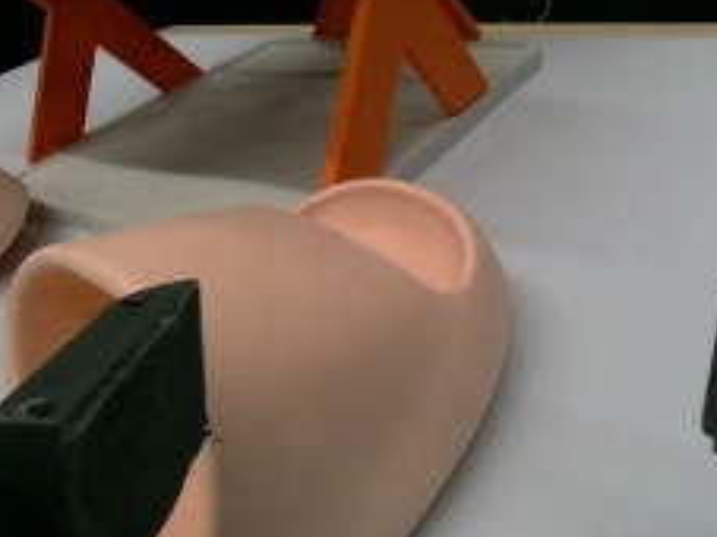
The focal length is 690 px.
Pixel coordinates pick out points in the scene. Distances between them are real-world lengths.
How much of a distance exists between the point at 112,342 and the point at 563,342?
6.64 inches

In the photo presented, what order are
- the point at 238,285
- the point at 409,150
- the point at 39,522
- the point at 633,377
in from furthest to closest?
the point at 409,150 → the point at 633,377 → the point at 238,285 → the point at 39,522

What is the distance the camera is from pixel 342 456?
0.15m

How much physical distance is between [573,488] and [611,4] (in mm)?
1834

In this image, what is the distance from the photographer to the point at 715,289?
224 mm

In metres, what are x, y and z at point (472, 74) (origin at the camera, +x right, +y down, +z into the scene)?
(0.060, -0.102, 0.357)

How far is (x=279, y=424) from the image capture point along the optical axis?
139mm

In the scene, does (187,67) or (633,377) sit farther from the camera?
(187,67)

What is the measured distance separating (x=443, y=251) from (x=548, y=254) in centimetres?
5.8

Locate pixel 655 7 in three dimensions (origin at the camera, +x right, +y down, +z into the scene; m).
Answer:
(0.689, -0.605, 1.557)

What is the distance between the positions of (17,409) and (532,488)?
14.2cm

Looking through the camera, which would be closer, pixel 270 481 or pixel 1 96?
pixel 270 481

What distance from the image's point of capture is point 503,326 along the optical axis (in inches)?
8.02

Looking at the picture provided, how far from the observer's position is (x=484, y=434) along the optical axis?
0.19 metres

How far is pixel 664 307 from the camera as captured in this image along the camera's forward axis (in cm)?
22.2

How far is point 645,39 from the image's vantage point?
42.3 centimetres

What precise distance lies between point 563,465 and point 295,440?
0.263ft

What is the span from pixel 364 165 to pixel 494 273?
105mm

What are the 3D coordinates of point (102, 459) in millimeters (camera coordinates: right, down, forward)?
(-25, 19, 68)

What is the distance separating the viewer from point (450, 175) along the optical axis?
0.33 m

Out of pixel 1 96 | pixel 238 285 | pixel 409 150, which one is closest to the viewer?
pixel 238 285

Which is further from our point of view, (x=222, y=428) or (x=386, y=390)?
(x=386, y=390)

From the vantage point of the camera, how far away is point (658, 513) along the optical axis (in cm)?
16.3
